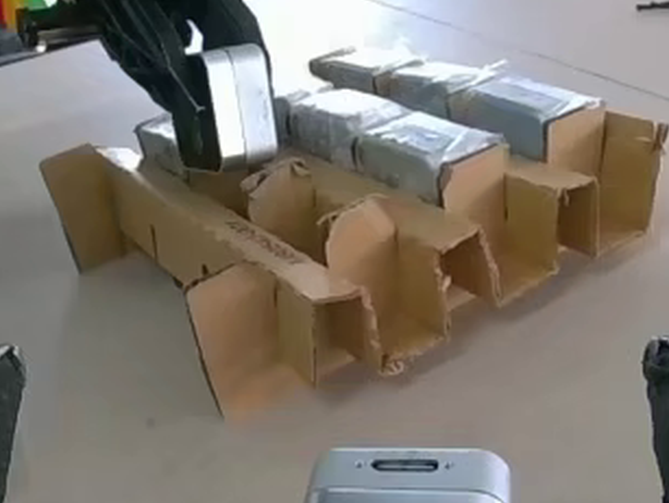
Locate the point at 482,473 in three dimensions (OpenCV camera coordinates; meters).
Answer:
(0.029, 0.044, 0.173)

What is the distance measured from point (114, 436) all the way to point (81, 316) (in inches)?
3.31

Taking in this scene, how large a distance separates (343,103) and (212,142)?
57 mm

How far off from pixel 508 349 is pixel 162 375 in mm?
110

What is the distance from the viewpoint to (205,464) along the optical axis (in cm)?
23.4

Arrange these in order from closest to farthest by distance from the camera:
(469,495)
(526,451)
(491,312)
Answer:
1. (469,495)
2. (526,451)
3. (491,312)

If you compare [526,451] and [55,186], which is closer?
[526,451]

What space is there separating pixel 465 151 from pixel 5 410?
8.51 inches

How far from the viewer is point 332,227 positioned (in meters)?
0.262

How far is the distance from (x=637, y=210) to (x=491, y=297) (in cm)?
6.8

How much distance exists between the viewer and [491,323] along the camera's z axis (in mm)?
274

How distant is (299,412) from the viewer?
24.8 cm

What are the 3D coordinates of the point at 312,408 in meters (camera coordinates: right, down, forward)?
(-0.007, 0.046, 0.249)

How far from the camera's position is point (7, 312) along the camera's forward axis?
336 mm

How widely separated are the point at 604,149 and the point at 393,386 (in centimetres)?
12.1

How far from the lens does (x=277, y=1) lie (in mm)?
755

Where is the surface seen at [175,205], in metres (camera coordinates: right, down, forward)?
(-0.058, -0.017, 0.313)

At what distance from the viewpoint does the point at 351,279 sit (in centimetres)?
26.6

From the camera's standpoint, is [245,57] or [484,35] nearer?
[245,57]

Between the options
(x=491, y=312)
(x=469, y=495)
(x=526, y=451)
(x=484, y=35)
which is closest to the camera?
(x=469, y=495)

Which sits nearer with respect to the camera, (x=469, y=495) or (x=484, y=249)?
(x=469, y=495)

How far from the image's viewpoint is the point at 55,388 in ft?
0.922

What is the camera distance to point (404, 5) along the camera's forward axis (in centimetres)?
66.1
